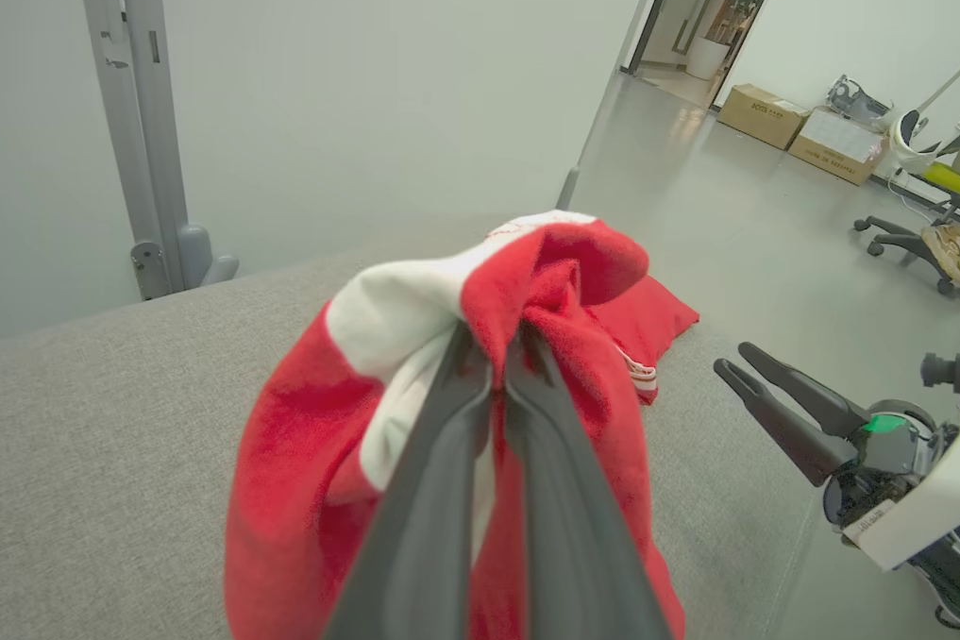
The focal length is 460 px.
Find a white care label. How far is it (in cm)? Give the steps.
Pixel: (884, 507)
Endpoints: (849, 538), (885, 500)
Span in the image = sqrt((885 - 849)^2 + (538 - 500)^2) = 52 px
Actual span ≈ 2.7 cm
Distance = focal length * actual span / span in the image = 460 * 2.7 / 52 = 23.9 cm
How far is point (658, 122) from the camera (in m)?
3.332
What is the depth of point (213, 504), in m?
0.257
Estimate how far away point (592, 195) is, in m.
2.029
